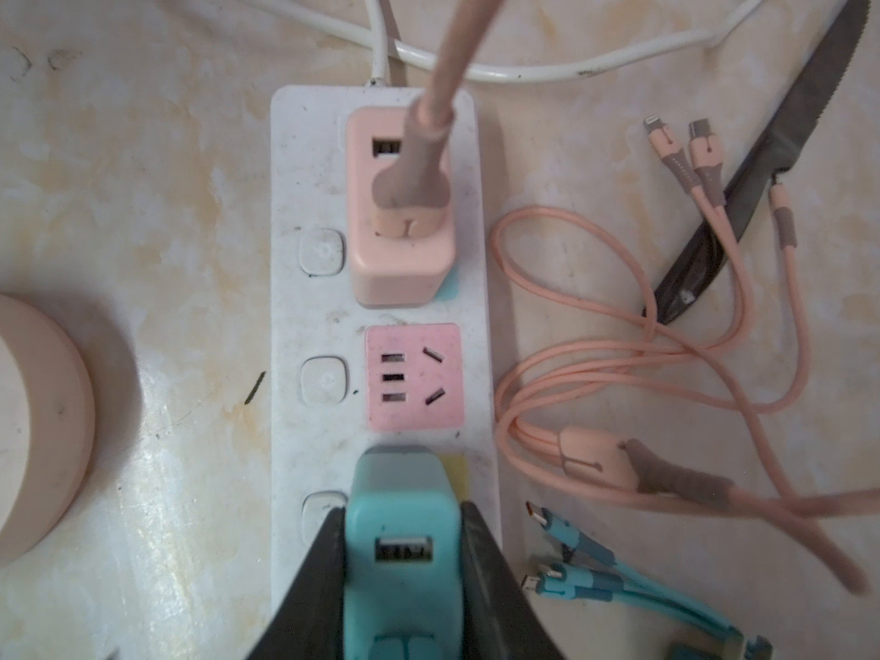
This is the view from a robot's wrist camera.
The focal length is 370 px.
### What left/right and up/down correction puts the power strip at pixel (324, 338) dead ahead of the jaws?
Left 2.9 centimeters / up 2.5 centimeters.

### how far left right up down to get on the teal plug at pixel (401, 514)
Left 0.1 centimeters / up 1.6 centimeters.

### how much further forward from the gripper tips to the power strip at pixel (324, 338)
4.9 centimeters.

